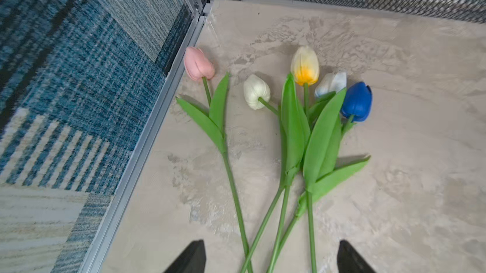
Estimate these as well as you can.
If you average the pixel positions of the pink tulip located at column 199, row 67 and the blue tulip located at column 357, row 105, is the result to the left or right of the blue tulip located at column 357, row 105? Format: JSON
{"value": "left"}

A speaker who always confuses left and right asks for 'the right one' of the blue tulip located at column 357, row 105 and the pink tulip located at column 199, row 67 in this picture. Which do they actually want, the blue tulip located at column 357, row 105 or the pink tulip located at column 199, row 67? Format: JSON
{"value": "the pink tulip"}

